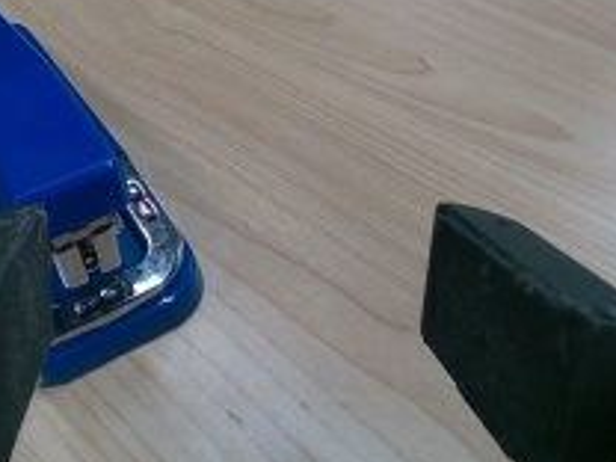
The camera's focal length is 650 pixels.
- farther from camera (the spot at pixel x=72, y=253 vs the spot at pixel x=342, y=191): spot at pixel x=342, y=191
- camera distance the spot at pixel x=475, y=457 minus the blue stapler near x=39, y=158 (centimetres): 3.7
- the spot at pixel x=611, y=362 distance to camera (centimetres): 7.6
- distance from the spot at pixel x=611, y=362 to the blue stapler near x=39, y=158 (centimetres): 10.1
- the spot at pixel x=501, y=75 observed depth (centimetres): 23.9
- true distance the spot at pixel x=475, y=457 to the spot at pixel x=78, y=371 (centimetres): 9.7
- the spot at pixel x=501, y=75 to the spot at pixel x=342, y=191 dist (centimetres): 8.0
